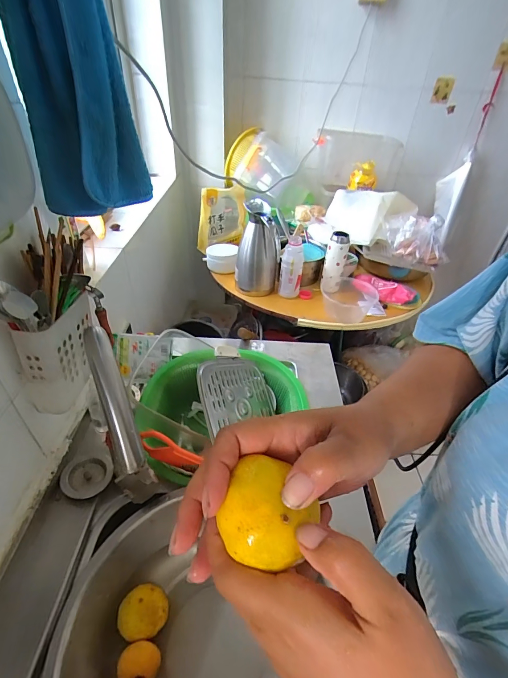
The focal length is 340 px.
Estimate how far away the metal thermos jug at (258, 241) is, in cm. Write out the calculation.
Endpoints: (265, 202), (253, 296)
Real span ~ 30.0 cm
Span in the image = sqrt((265 - 253)**2 + (296 - 202)**2) = 95 px
Distance = focal length * real span / span in the image = 340 * 30.0 / 95 = 107.4 cm
